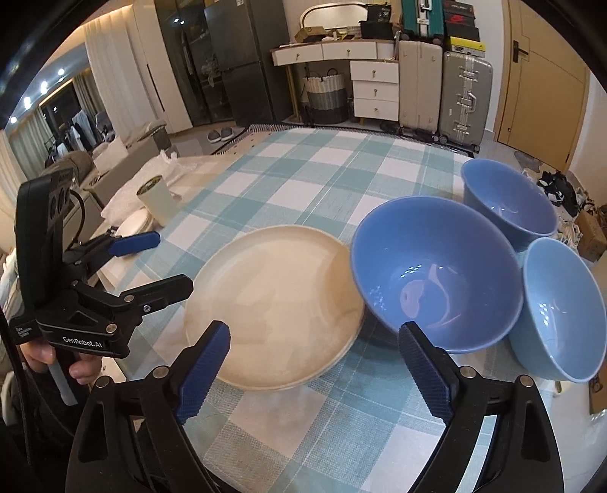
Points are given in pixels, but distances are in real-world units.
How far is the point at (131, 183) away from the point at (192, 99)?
~100.9 in
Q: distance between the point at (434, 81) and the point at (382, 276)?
~72.8 in
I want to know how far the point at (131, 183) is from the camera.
~26.7 in
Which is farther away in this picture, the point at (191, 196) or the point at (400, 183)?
The point at (191, 196)
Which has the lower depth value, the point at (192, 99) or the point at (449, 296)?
The point at (449, 296)
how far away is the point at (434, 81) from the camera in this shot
~46.1 in
